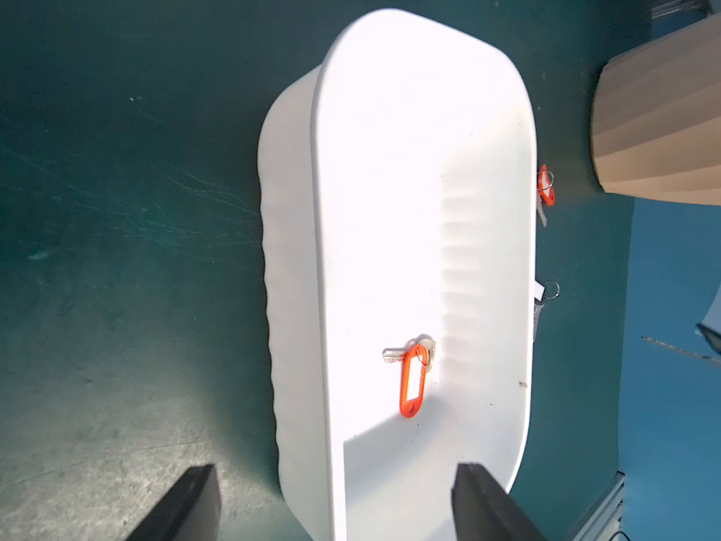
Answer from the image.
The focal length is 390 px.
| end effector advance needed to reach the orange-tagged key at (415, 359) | 13.9 cm |
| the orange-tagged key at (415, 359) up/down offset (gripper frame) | 10.0 cm down |
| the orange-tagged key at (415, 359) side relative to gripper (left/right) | Right |
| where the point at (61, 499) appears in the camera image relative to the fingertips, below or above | Below |
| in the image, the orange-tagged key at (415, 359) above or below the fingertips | Above |
